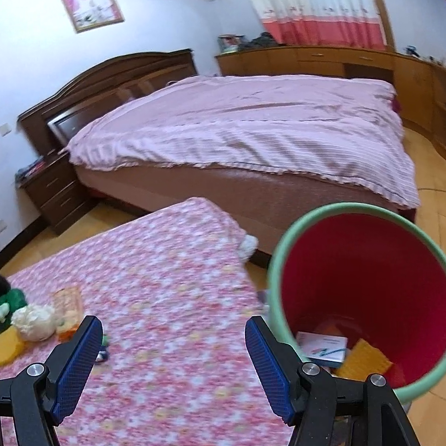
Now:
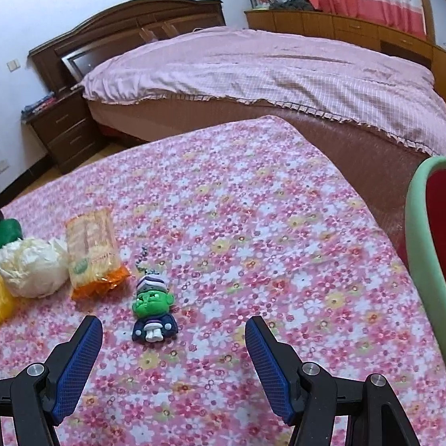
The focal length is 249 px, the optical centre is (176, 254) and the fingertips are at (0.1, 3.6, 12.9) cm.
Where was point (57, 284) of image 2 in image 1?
[49, 333]
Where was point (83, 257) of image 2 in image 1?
[62, 316]
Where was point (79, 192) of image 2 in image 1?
[61, 271]
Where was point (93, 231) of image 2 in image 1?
[68, 301]
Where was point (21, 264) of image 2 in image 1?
[28, 320]
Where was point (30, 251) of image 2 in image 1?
[32, 313]
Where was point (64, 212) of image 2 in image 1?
[52, 285]
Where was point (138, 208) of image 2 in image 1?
[96, 284]
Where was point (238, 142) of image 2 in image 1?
[163, 228]
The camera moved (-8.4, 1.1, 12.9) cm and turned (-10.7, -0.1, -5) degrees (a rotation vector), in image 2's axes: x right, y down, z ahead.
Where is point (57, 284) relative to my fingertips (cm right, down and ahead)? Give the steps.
Same point in image 1: (49, 333)
Lens distortion: too large to triangulate
Depth ≈ 18.5 cm
Right of the camera ≈ -9.7 cm
Down from the camera ≈ 2.5 cm
From the fingertips = (right, down, depth) − fingertips = (-9.7, 2.5, 18.5) − (0.1, 3.6, 12.9) = (-9.8, -1.1, 5.6) cm
If I closed now, would that point be between the fingertips? no
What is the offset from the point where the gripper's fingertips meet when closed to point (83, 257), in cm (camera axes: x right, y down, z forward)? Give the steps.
Same point in image 1: (62, 316)
Lens distortion: too large to triangulate
Depth ≈ 18.2 cm
Right of the camera ≈ -7.1 cm
Down from the camera ≈ 0.2 cm
From the fingertips = (right, down, depth) − fingertips = (-7.1, 0.2, 18.2) − (0.1, 3.6, 12.9) = (-7.2, -3.4, 5.3) cm
If I closed now, would that point be between the fingertips? no
